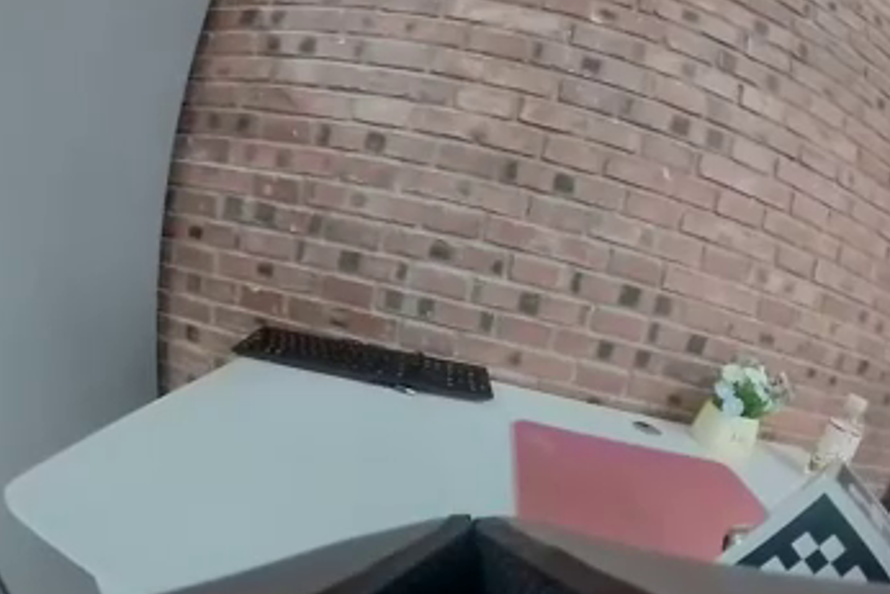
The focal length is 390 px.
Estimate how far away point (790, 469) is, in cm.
62.9
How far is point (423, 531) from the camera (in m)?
0.10
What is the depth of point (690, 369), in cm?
76.7
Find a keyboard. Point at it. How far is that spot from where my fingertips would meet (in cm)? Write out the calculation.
Where the fingertips would meet: at (496, 510), depth ≈ 11.0 cm
Keyboard: at (363, 363), depth ≈ 63.9 cm
Forward = object depth - fingertip depth = 63.9 - 11.0 = 52.9 cm
Right of the fingertips ≈ -18.7 cm
Down from the fingertips ≈ -0.1 cm
Distance = √(forward² + right² + down²) = √(52.9² + (-18.7)² + (-0.1)²) = 56.1 cm
